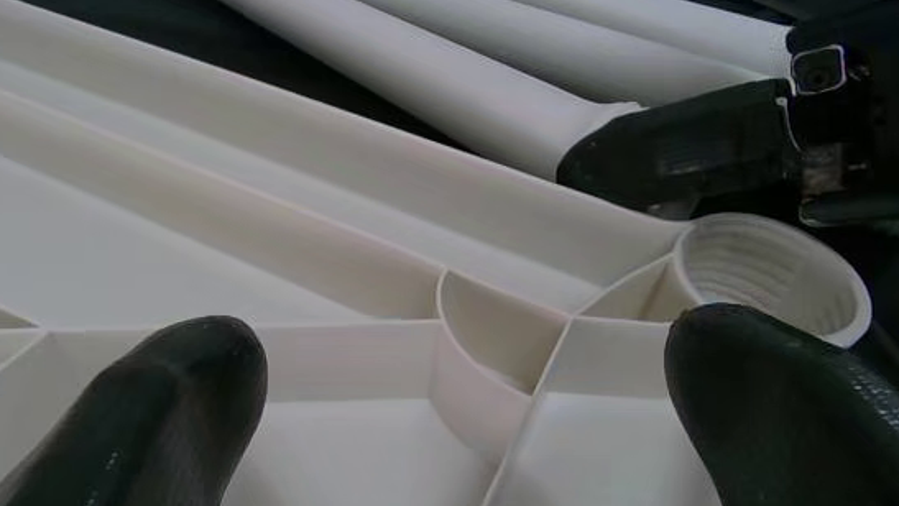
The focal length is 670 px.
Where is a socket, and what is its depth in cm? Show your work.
Location: (769, 268)
Edge pixels: (669, 263), (865, 289)
Size in the image = sqrt((865 - 669)^2 + (289 - 263)^2) = 198 px
Real size ≈ 5.6 cm
Depth = focal length * real size / size in the image = 670 * 5.6 / 198 = 18.9 cm
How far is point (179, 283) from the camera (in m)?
0.198
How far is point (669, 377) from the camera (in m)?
0.102
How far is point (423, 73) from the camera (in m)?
0.274
